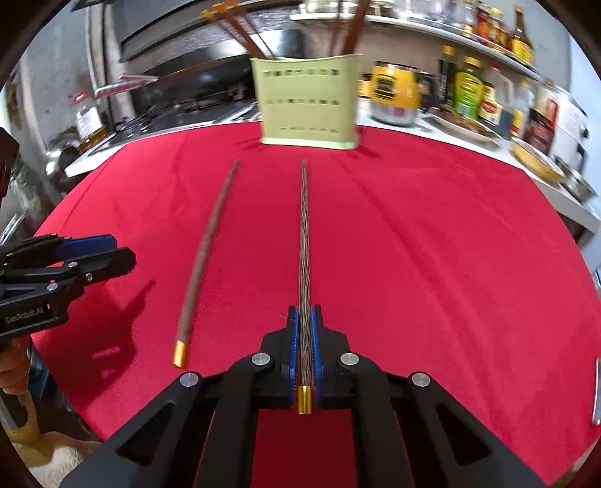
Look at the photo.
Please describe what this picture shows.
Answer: A black gripper is positioned around one of two brown chopsticks on a red surface, with a pale green utensil holder, a hob and assorted bottles in the kitchen behind.
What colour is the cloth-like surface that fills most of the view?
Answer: Bright red.
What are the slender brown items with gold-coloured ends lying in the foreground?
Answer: They appear to be a pair of chopsticks.
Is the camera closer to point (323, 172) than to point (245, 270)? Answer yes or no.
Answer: no
